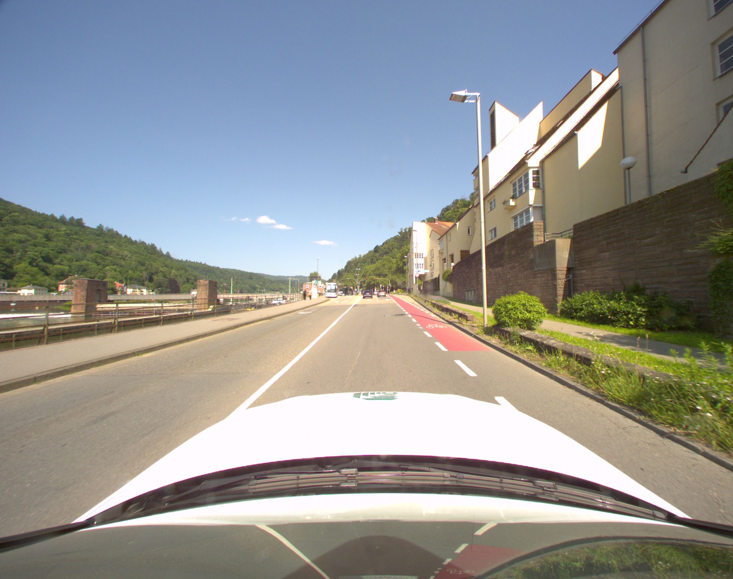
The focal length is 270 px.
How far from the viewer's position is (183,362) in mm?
6337

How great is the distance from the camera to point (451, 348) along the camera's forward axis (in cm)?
694

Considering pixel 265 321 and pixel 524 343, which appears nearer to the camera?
pixel 524 343

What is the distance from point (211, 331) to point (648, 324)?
13743 millimetres

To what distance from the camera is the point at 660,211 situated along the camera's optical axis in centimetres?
798

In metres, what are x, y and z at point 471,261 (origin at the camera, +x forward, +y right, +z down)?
(22.59, 8.25, -2.10)

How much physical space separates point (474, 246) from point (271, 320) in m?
22.6

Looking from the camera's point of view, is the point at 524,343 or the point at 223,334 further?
the point at 223,334

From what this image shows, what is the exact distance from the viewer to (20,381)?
4.73m

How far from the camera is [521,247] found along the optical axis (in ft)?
46.1

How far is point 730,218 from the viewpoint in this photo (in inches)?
250

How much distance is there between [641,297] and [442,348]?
5879 mm

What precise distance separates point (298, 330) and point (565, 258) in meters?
11.3

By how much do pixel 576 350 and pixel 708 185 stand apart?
251 inches

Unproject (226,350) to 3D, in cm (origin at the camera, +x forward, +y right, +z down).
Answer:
(742, -392, 167)

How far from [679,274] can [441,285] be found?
119 feet

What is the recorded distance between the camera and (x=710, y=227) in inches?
268

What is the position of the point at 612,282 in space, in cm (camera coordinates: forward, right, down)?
(955, 840, -20)

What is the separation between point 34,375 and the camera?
5.00 metres

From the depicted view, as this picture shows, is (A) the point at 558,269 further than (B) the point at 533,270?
No

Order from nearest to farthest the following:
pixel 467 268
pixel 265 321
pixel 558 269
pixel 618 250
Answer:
pixel 618 250 → pixel 558 269 → pixel 265 321 → pixel 467 268

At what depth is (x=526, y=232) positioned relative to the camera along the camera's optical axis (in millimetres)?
13543

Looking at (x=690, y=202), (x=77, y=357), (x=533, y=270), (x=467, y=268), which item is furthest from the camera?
(x=467, y=268)
